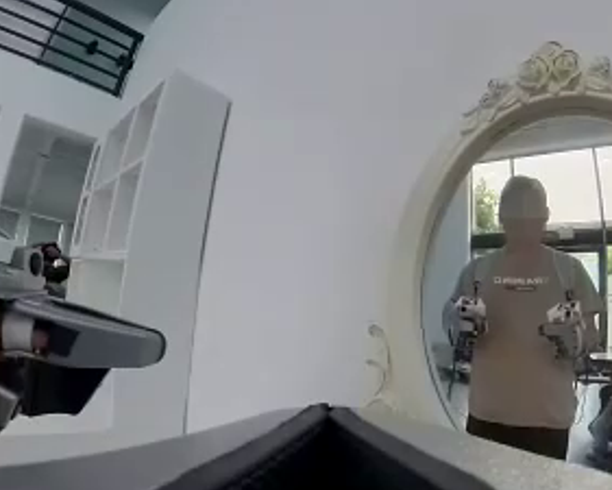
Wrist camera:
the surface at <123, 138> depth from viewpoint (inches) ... 54.9
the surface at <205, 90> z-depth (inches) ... 42.6
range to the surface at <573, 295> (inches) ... 14.5
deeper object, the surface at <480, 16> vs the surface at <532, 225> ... surface at <480, 16>
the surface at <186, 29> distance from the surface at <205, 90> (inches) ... 49.4
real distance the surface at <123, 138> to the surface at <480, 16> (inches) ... 57.8
